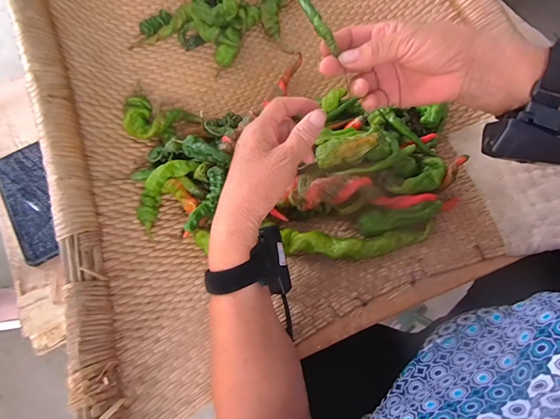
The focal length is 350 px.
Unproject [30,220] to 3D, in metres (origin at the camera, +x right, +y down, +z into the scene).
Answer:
(-0.322, 0.015, 0.446)

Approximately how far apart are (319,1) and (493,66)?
354 mm

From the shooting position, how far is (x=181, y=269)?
0.40 m

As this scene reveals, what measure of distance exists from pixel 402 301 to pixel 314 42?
0.40m

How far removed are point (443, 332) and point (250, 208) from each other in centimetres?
28.9

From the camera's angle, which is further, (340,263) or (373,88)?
(340,263)

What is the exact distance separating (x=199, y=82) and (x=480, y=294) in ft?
2.59

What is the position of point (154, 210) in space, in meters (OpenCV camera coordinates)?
(-0.149, 0.002, 0.410)

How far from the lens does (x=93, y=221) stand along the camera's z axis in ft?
1.23

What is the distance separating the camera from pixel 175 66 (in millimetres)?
513

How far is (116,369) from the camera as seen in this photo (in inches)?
12.76

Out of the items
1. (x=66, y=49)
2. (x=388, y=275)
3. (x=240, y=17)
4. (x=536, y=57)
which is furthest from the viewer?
(x=240, y=17)

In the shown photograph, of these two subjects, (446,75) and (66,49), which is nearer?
(446,75)

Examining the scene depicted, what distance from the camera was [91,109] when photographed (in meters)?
0.43

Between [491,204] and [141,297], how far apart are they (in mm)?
428

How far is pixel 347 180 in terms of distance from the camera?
37.1 cm

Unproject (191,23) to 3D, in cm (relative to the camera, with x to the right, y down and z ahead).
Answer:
(-12.9, -27.3, 50.5)

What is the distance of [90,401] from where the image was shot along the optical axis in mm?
295

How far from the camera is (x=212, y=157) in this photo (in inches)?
15.12

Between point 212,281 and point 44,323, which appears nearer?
point 212,281

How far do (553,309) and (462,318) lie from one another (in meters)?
0.14

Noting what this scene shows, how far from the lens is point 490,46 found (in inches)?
11.20

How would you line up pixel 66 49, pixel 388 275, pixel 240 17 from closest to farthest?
pixel 388 275
pixel 66 49
pixel 240 17
